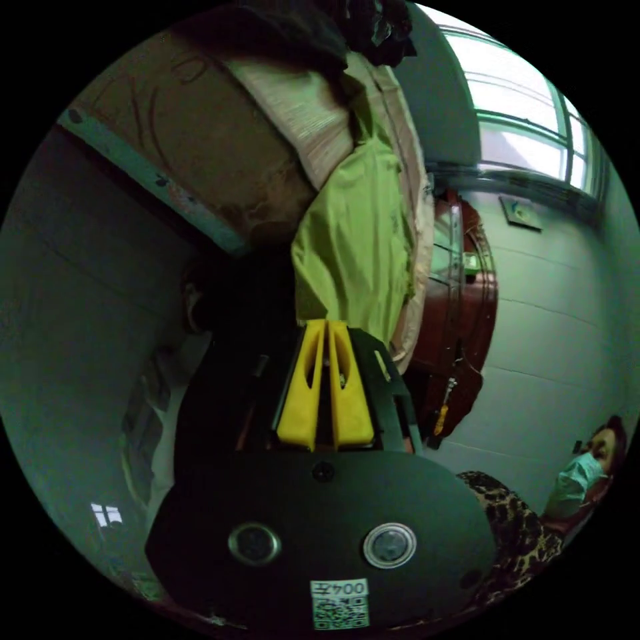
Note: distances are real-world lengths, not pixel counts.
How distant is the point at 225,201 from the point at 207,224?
0.370ft

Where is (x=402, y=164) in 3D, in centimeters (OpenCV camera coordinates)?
(42.0, -84.2, 70.9)

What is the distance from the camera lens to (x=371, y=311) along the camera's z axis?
0.568 meters

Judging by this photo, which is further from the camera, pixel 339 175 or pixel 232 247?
pixel 232 247

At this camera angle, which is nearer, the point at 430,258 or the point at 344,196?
the point at 344,196

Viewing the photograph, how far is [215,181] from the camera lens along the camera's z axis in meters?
0.260

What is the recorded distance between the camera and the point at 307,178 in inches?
11.16

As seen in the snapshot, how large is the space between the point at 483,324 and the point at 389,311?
1.401 m

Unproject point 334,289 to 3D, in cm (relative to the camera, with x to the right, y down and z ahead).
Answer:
(2.5, -7.4, 37.2)

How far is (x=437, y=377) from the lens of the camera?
4.336 ft

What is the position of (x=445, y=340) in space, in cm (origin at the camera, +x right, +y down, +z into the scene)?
(102.1, 11.3, 135.8)

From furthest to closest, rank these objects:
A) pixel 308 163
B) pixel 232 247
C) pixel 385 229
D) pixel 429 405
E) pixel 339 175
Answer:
pixel 429 405 → pixel 385 229 → pixel 232 247 → pixel 339 175 → pixel 308 163

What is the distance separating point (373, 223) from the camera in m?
0.541

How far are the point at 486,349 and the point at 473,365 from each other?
213 millimetres

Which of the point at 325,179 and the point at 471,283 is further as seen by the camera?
the point at 471,283

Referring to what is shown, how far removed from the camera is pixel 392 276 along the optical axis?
0.756 m

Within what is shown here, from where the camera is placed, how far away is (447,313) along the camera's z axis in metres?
1.415

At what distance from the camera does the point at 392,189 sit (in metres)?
0.632

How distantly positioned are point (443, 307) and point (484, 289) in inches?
24.42

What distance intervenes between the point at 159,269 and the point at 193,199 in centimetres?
66.2

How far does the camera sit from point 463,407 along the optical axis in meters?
1.304

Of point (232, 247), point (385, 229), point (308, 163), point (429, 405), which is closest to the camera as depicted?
point (308, 163)

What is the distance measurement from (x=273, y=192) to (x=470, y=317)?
1863 millimetres
